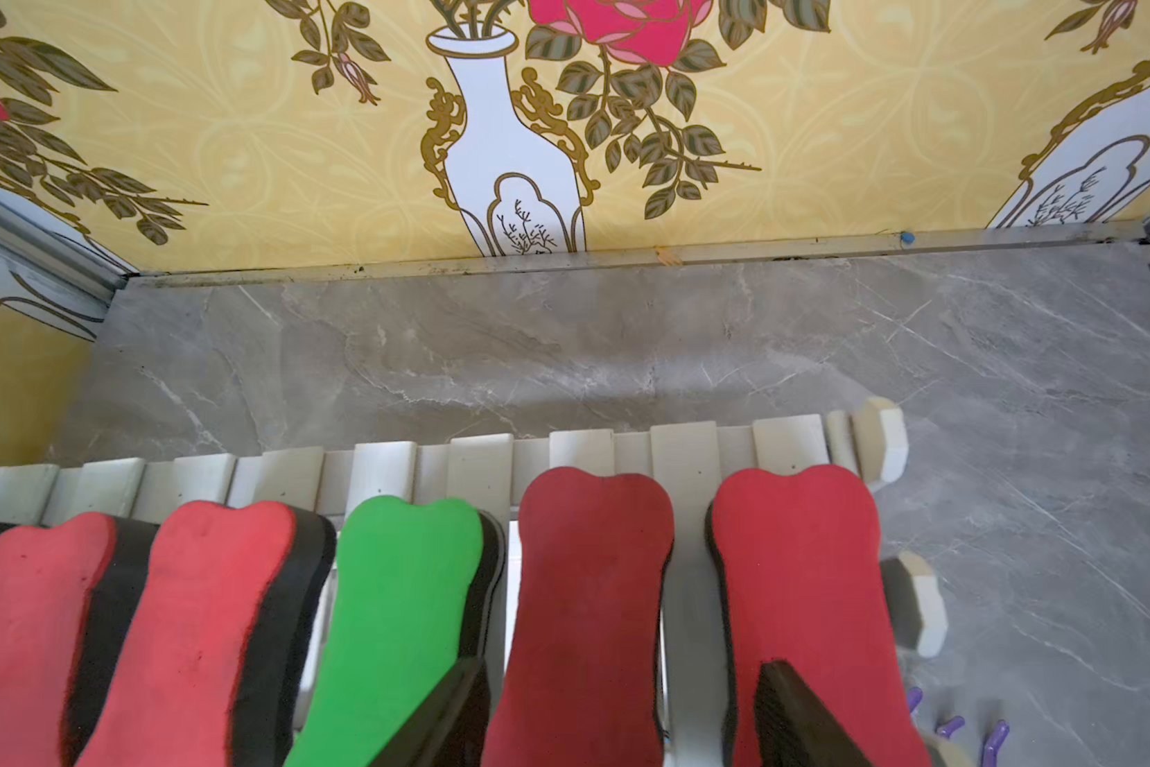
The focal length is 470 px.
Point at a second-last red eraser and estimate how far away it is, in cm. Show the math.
Pixel: (581, 648)
Edges: (511, 641), (661, 655)
Size in the image = sqrt((661 - 511)^2 + (655 - 641)^2) = 151 px
True size ≈ 3.5 cm
Distance = focal length * true size / size in the image = 470 * 3.5 / 151 = 10.9 cm
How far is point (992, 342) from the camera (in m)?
0.45
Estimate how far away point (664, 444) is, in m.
0.14
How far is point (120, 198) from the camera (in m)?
0.48
